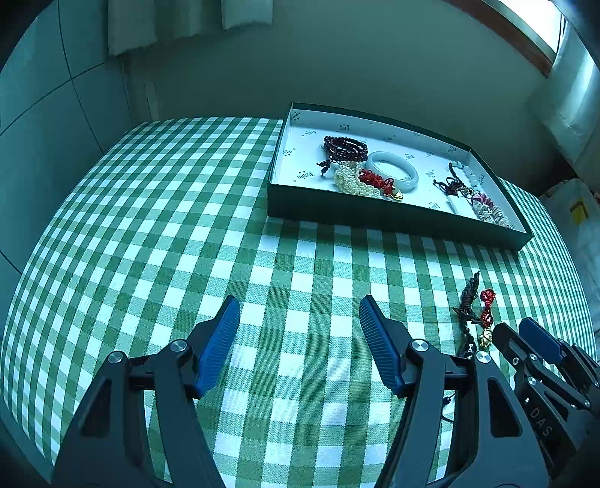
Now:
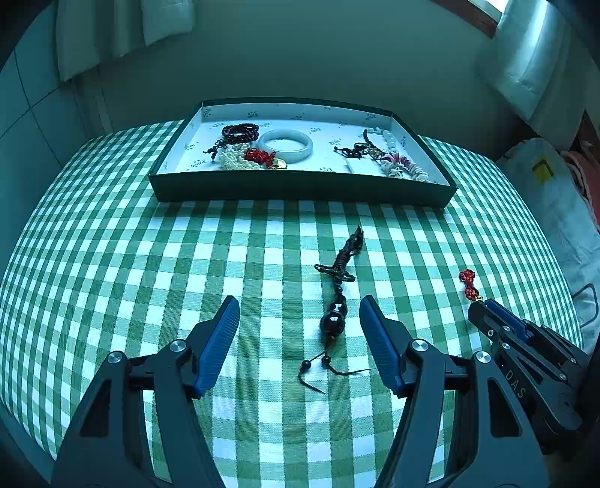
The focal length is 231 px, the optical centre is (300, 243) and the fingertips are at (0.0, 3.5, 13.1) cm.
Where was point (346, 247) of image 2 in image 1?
[469, 290]
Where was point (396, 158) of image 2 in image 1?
[483, 199]
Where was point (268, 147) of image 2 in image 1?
[381, 171]
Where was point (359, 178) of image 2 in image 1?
[462, 219]
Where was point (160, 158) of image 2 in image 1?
[272, 162]
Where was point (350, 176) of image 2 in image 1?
[455, 217]
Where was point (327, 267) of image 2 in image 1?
[457, 309]
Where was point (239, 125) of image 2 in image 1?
[338, 138]
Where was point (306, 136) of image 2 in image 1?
[409, 164]
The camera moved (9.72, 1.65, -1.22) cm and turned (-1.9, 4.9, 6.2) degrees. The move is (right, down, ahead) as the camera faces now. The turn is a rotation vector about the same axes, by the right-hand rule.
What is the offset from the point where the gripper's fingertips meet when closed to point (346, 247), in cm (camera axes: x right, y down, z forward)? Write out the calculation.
Match in image 1: (469, 290)
Lens distortion: too large to triangulate
Depth ≈ 17.9 cm
Right of the camera = (x - centre x) · depth / focal length = (346 - 300) · 17.9 / 231 = 3.6 cm
Down from the camera = (y - centre y) · depth / focal length = (247 - 243) · 17.9 / 231 = 0.3 cm
From the fingertips = (right, down, depth) - fingertips = (3.6, 0.3, 17.9) - (0.0, 3.5, 13.1) = (3.6, -3.2, 4.8) cm
If I closed now, would that point be between the fingertips? no
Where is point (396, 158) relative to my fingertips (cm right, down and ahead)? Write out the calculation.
Match in image 1: (483, 199)
Lens distortion: too large to triangulate
Depth ≈ 27.2 cm
Right of the camera ≈ 12.8 cm
Down from the camera ≈ -11.2 cm
From the fingertips = (right, down, depth) - fingertips = (12.8, -11.2, 27.2) - (0.0, 3.5, 13.1) = (12.8, -14.7, 14.1) cm
If I closed now, would that point be between the fingertips? no
